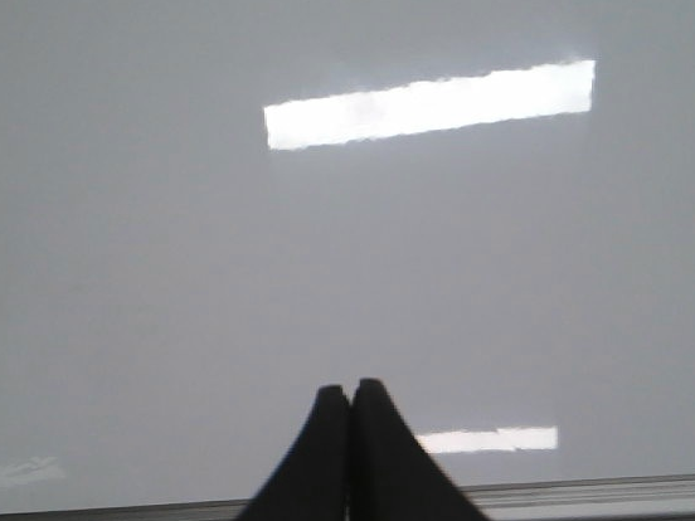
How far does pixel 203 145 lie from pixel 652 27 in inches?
10.94

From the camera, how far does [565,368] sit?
12.61 inches

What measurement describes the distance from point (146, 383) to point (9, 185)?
16.5cm

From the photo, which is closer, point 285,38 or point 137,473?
point 137,473

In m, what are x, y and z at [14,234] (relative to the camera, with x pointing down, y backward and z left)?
(-0.016, -0.390, 0.207)

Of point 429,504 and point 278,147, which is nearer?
point 429,504

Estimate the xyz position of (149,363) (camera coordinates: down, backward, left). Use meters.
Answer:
(0.058, -0.352, 0.112)

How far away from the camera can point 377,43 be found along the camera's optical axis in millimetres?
387

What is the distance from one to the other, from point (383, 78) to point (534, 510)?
0.839ft

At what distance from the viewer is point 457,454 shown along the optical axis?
31.6 cm

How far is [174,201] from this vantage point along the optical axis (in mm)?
380

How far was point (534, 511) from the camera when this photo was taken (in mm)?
299

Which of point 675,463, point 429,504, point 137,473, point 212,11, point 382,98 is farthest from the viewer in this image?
point 212,11

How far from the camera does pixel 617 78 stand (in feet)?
1.172

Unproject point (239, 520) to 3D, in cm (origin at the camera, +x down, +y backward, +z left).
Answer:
(3.0, -7.3, 1.3)

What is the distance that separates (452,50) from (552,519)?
26.7cm

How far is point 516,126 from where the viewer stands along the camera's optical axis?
36.0 cm

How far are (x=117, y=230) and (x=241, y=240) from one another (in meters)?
0.078

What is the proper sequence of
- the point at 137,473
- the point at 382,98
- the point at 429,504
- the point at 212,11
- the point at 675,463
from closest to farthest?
the point at 429,504 < the point at 675,463 < the point at 137,473 < the point at 382,98 < the point at 212,11

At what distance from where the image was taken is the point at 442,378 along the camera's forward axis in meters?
0.327

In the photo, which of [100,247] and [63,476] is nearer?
[63,476]

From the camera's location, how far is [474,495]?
0.308 metres

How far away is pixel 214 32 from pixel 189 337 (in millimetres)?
204
